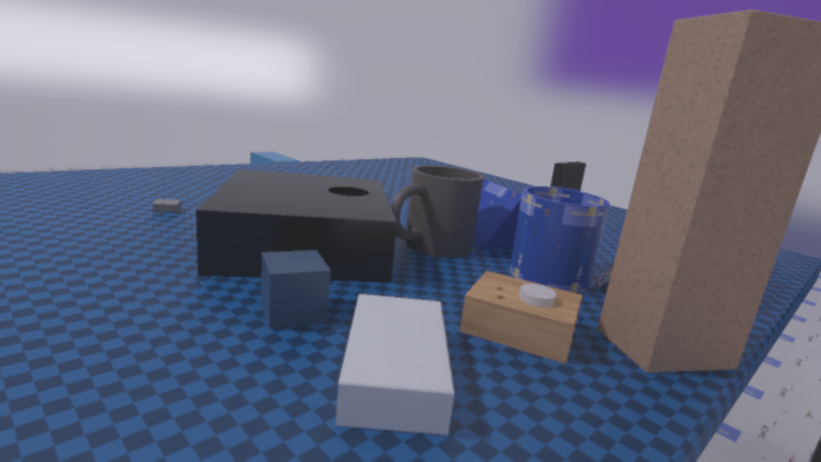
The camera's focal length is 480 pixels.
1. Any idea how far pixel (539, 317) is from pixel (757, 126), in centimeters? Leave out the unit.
15.9
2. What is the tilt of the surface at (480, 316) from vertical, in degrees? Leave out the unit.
0
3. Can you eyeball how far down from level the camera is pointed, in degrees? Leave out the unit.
17
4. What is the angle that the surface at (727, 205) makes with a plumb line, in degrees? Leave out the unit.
0
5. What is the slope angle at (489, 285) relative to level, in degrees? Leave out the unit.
0
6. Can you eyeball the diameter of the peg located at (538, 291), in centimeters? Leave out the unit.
2.3
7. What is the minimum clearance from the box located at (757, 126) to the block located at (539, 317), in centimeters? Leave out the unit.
1.8
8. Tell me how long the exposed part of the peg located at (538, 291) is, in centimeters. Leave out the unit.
0.6
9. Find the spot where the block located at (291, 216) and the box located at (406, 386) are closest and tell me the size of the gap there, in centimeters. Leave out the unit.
7.3
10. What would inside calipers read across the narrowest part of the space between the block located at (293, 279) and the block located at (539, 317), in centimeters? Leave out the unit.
8.9
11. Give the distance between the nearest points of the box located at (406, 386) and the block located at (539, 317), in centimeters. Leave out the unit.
1.8
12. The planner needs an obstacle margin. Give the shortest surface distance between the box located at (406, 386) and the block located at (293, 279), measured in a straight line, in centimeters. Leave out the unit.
2.0
